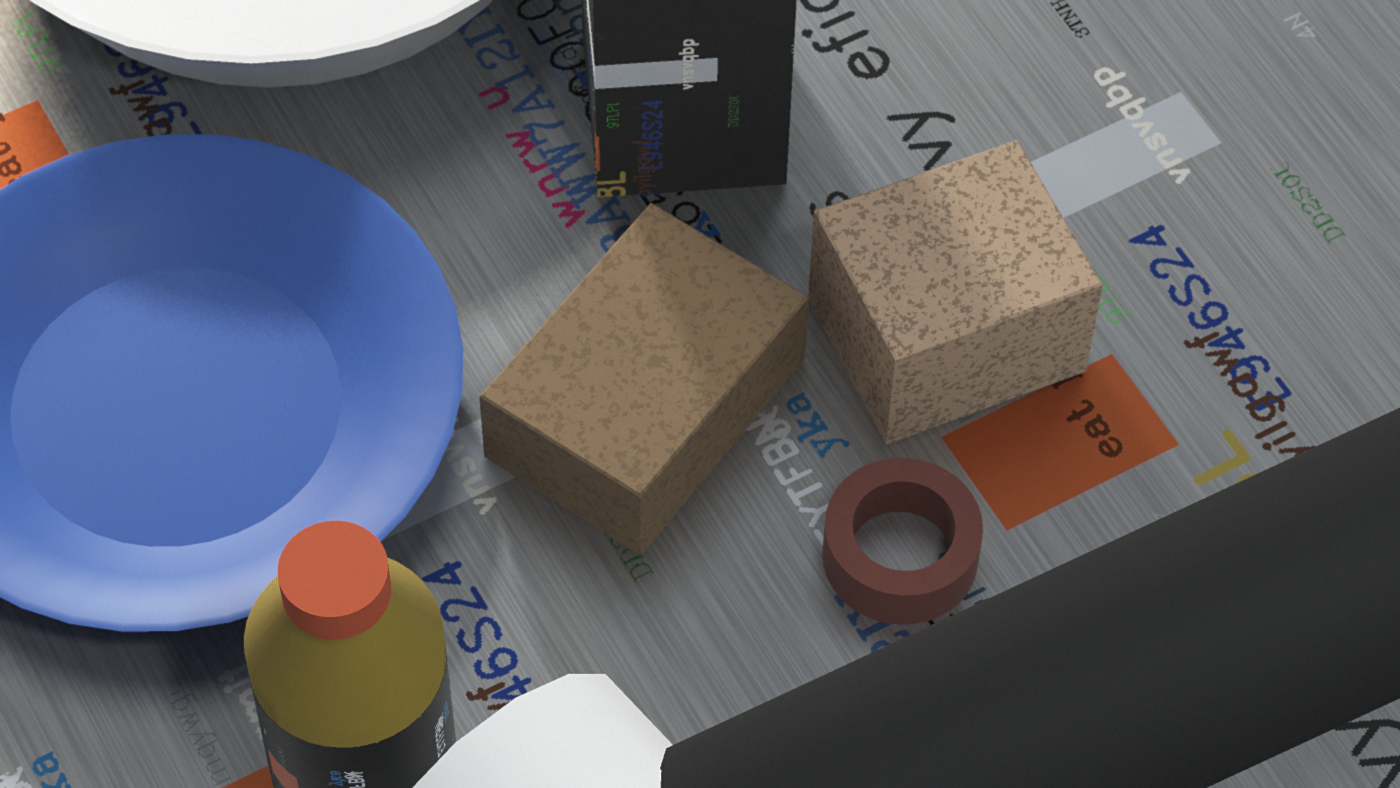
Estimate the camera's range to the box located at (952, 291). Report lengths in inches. 42.9 inches
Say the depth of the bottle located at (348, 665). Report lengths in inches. 37.6 inches
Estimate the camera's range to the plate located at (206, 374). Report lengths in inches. 44.4 inches
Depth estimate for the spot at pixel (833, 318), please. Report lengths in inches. 44.4 inches
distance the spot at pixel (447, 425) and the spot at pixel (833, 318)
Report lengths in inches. 5.2 inches
